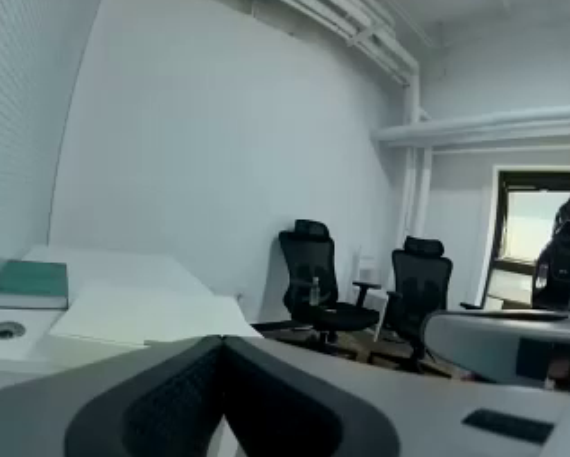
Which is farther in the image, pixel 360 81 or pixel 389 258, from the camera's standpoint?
pixel 389 258

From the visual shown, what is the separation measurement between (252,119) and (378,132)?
1.612 metres

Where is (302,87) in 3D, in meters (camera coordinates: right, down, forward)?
(0.198, -1.248, 2.267)

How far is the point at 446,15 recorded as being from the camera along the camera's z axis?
7.777 ft

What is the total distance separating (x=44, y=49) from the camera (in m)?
0.504

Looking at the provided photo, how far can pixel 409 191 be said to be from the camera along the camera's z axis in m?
2.993

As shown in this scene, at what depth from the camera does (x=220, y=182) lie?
1.879m

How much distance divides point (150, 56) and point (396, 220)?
3.139 metres

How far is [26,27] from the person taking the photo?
349mm

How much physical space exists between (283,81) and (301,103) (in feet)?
0.828

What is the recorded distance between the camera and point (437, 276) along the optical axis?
2.275 metres

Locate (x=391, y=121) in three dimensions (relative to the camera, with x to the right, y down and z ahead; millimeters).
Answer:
(1349, -1288, 3226)

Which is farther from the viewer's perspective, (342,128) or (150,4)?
(342,128)

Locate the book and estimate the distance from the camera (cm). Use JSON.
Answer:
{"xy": [29, 283], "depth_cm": 44.0}

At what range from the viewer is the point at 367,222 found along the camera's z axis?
307.7cm

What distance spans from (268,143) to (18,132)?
1.773m

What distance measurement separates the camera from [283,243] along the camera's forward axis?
2.224 metres

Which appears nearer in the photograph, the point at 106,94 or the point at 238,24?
the point at 106,94
